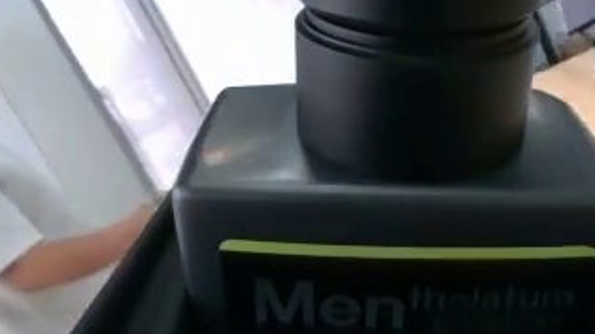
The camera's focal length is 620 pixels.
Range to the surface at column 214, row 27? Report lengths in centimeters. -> 364
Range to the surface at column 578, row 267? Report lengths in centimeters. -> 8
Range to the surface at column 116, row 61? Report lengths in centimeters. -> 363
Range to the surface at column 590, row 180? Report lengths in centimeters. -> 8
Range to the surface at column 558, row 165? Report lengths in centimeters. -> 8
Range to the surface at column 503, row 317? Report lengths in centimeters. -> 8
